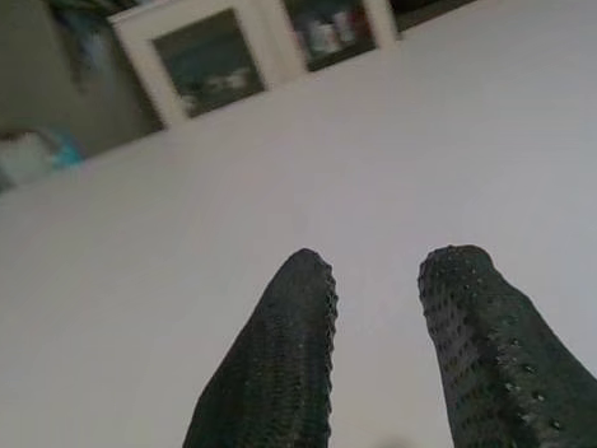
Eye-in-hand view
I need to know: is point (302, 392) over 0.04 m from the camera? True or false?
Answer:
True.
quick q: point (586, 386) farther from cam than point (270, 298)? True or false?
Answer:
False.
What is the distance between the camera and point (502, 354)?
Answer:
0.063 m.
